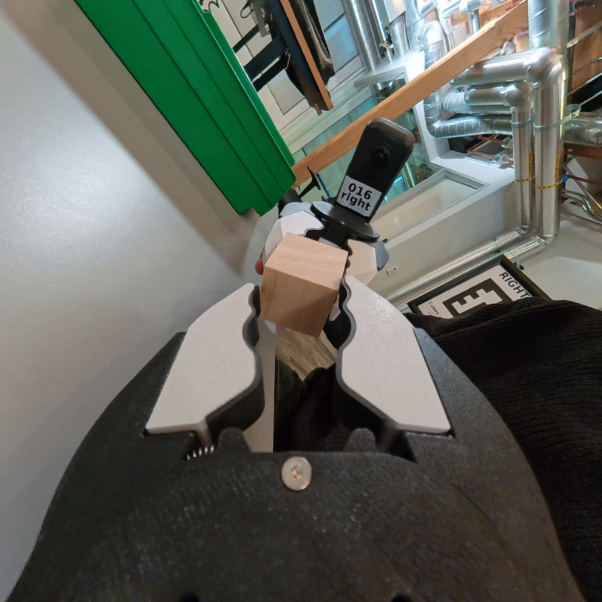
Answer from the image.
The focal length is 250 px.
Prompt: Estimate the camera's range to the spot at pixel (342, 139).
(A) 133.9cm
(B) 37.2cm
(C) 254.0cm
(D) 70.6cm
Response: C

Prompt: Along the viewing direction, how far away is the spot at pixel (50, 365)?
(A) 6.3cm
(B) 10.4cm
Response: B

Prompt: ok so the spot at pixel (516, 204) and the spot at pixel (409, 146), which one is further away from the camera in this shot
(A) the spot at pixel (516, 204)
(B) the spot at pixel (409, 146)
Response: A

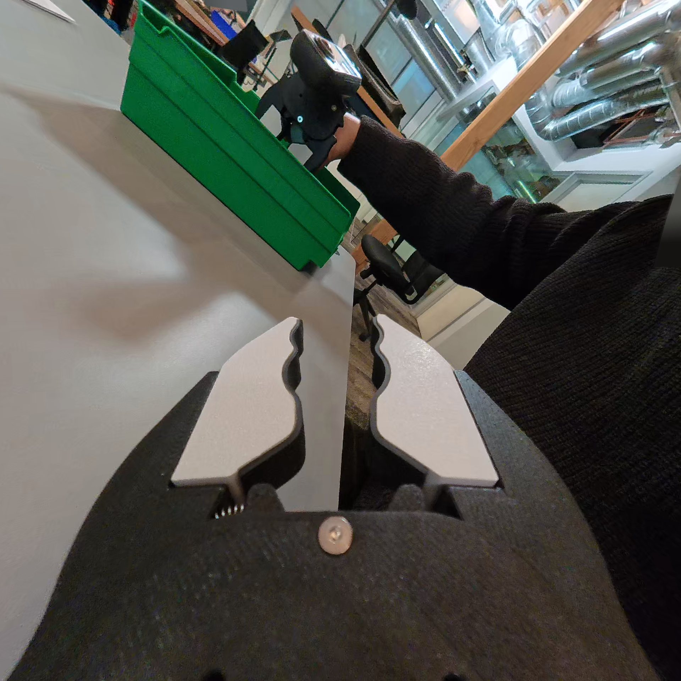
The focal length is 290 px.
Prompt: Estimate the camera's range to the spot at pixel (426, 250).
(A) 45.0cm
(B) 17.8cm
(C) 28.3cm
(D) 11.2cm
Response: A

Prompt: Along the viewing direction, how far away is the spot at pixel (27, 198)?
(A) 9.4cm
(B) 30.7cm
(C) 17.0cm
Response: C

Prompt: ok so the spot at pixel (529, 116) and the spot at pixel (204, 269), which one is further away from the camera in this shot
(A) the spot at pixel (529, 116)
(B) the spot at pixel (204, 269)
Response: A

